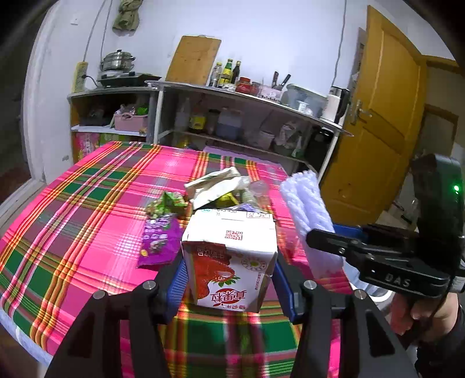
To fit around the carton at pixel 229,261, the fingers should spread 5 centimeters.
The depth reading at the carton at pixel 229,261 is 9 centimeters.
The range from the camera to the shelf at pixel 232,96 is 82 centimeters.
